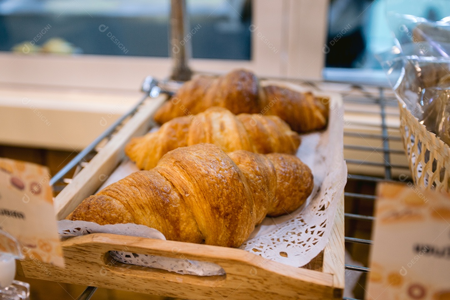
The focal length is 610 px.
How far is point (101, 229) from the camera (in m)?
0.350
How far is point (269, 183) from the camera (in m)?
0.401
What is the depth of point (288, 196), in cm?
40.6
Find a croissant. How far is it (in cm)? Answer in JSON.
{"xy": [204, 193], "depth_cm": 36.5}
